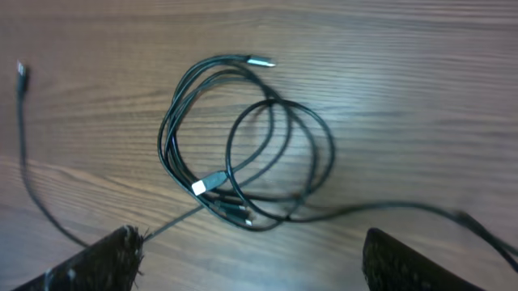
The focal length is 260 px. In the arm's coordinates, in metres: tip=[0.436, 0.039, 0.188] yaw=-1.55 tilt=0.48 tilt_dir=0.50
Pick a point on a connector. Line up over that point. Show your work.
Connector: at (213, 181)
Going straight down, the gripper lands at: (299, 175)
Error right in the picture ≈ -0.095 m
Error up in the picture ≈ -0.010 m
Picture right, in the arm's axes = (cos(yaw), sin(yaw)) = (cos(-1.55), sin(-1.55)) = (0.021, -1.000)
Picture up, in the arm's axes = (-sin(yaw), cos(yaw)) = (1.000, 0.021)
Move = error right * picture right + error up * picture up = -0.095 * (0.021, -1.000) + (-0.010) * (1.000, 0.021) = (-0.012, 0.095) m
New position = tip + move = (0.436, 0.039) + (-0.012, 0.095) = (0.424, 0.134) m
Length of the move = sqrt((-0.012)^2 + 0.095^2) = 0.096 m
Lined up to begin with (within 0.02 m)? 0.096 >= 0.02, so no
